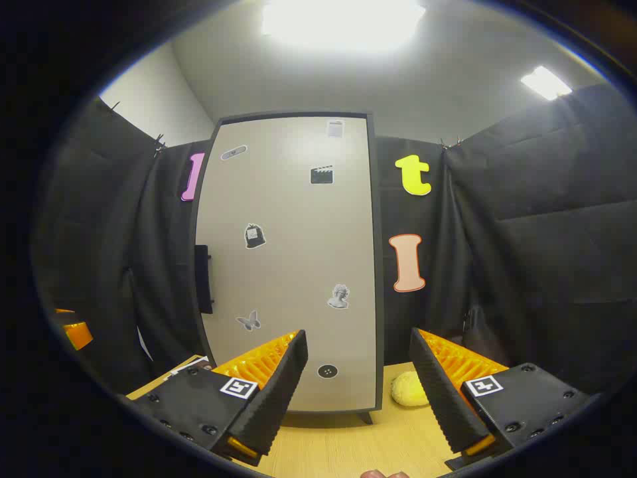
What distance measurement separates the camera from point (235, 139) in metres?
0.440

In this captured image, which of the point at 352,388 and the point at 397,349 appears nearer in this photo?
the point at 352,388

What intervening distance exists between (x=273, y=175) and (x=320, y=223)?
6.14 inches

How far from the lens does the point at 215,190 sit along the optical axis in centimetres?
42.2

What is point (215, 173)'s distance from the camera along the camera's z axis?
16.86 inches

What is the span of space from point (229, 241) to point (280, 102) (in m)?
1.997

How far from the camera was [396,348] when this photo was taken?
0.977 meters

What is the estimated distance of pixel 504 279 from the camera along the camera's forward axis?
0.544m

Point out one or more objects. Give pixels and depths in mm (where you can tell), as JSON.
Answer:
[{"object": "closed door", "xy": [290, 266], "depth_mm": 401}, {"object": "worktop", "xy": [356, 445]}]

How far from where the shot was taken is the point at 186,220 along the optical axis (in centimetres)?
94.3

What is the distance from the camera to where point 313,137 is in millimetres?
437

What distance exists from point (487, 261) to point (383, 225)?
58.9 centimetres

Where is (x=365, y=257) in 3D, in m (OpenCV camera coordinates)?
(0.090, 0.041, 0.401)

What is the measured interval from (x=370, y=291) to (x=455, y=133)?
6.795ft

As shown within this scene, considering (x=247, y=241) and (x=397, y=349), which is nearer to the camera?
(x=247, y=241)

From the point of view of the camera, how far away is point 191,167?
103.1 centimetres

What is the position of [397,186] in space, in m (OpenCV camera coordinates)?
(0.457, -0.358, 1.156)

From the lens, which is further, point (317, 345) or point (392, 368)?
point (392, 368)
